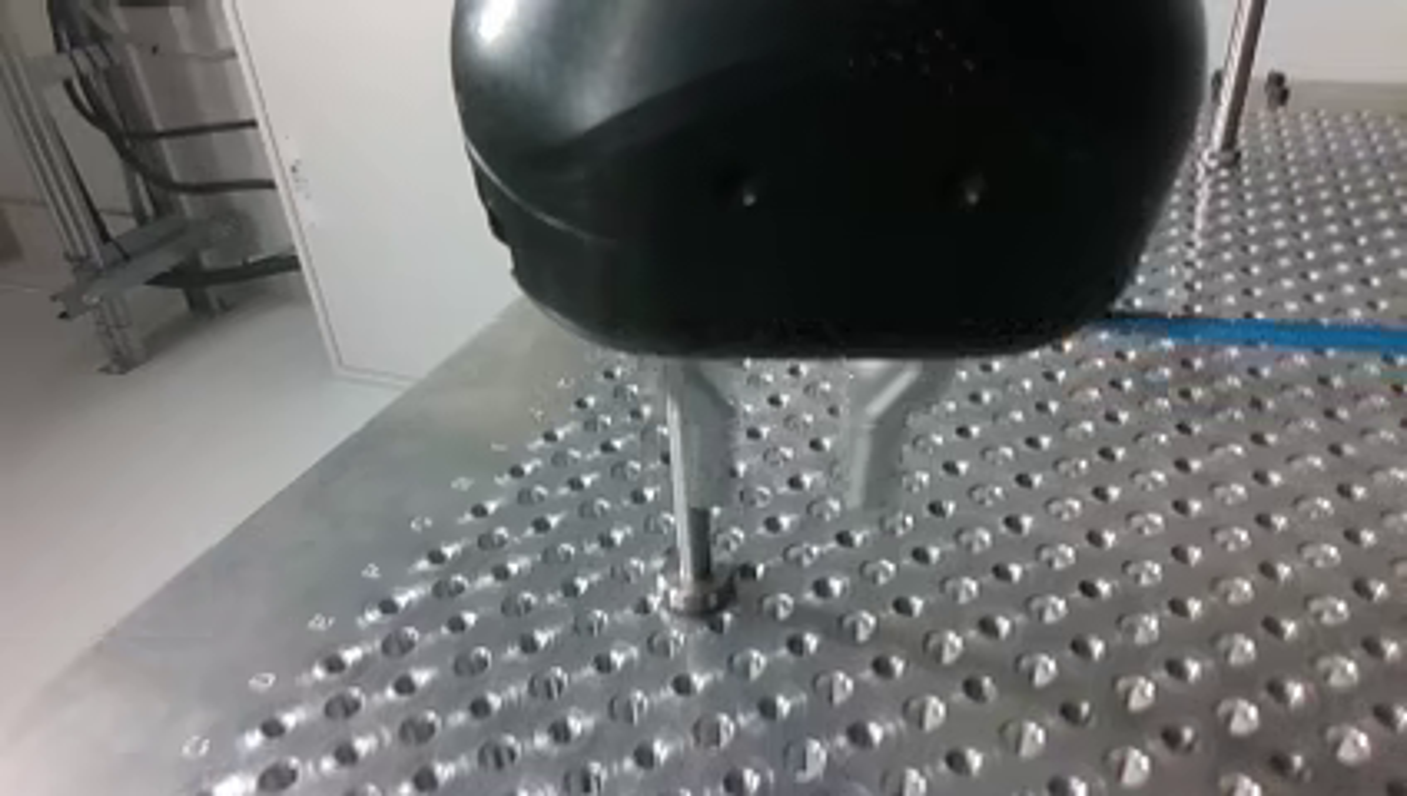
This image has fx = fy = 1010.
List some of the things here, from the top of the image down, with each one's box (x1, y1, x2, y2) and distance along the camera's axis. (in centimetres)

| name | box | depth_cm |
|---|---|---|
| metal rod | [1205, 0, 1268, 166] | 45.8 |
| white cabinet | [226, 0, 514, 381] | 141.6 |
| metal frame | [0, 27, 239, 371] | 184.6 |
| metal rod | [664, 362, 733, 614] | 21.9 |

